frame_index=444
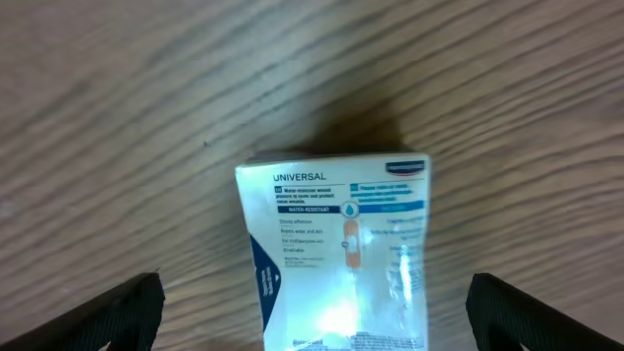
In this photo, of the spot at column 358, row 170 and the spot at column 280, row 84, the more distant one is the spot at column 280, row 84.
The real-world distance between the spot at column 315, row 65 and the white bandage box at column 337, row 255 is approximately 9.0 cm.
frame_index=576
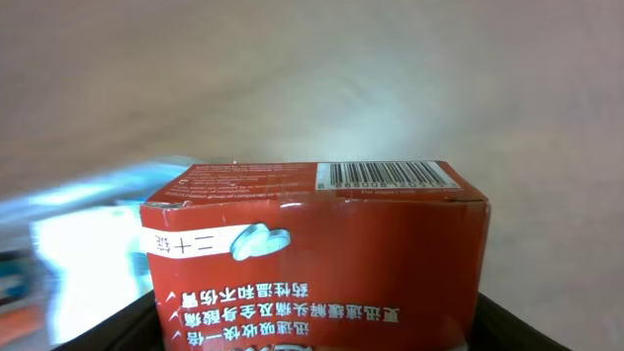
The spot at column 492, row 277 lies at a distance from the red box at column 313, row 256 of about 24.1 cm.
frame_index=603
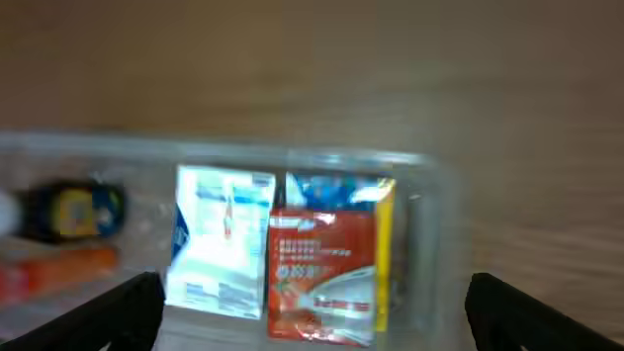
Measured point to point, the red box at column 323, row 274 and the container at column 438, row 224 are 11.3 cm apart.
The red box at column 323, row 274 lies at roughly 20.6 cm from the camera.
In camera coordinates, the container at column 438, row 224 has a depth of 26.1 cm.
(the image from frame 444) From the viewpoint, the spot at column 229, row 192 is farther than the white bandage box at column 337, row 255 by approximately 3.3 cm.
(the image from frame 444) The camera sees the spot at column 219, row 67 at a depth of 15.6 cm.
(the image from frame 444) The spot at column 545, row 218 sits 17.4 cm from the camera.
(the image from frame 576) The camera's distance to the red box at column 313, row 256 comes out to 6.8 cm.
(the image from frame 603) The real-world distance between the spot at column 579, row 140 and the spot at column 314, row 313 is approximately 24.2 cm.
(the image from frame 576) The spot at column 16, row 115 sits 35.9 cm from the camera.
